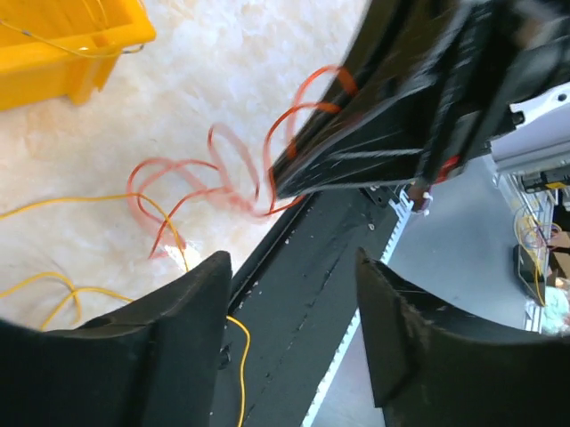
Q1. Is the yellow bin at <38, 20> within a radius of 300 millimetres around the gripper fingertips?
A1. Yes.

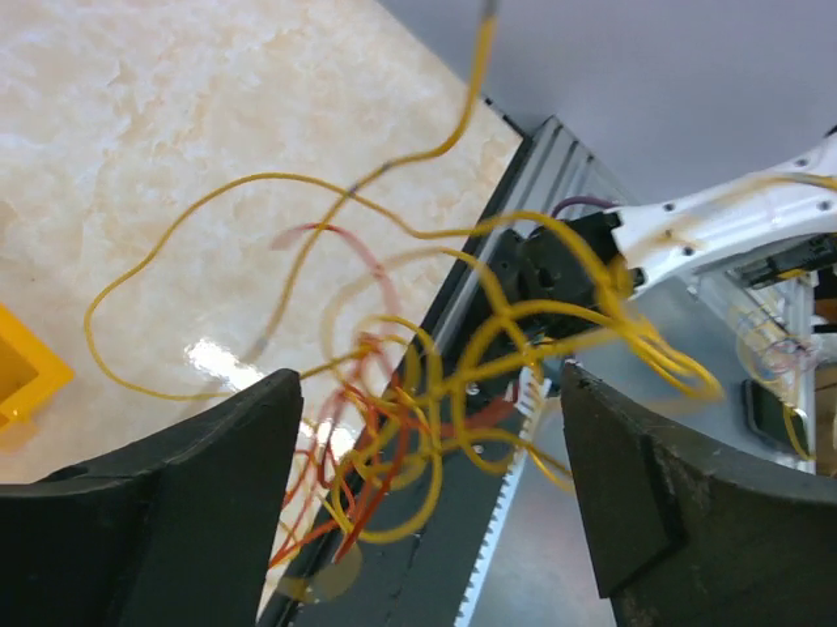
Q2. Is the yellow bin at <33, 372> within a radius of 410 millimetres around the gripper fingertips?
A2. Yes.

